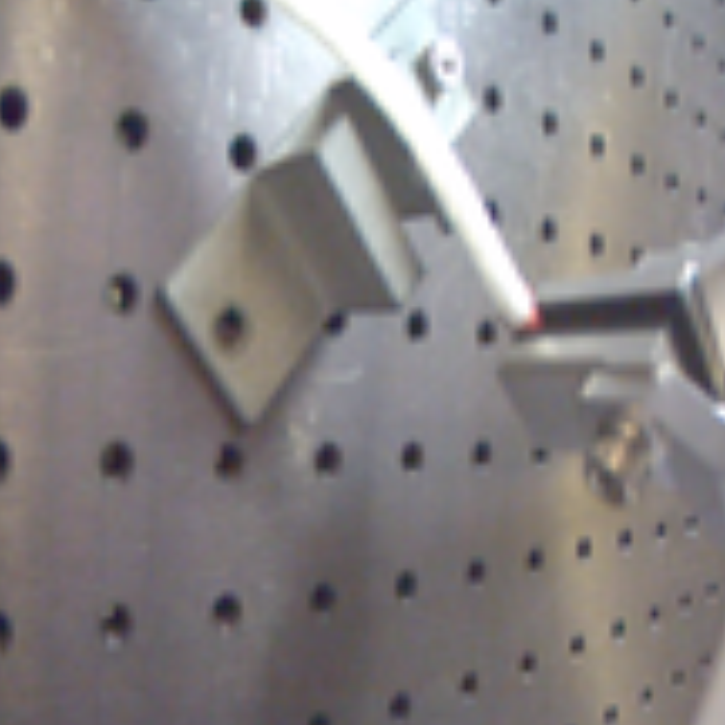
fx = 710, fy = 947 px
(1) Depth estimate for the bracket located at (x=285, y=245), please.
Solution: That's 15.2 cm.
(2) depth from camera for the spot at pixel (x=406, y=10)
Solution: The spot at pixel (x=406, y=10) sits about 17.0 cm away.
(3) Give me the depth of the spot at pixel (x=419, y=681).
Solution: I'd say 18.2 cm.
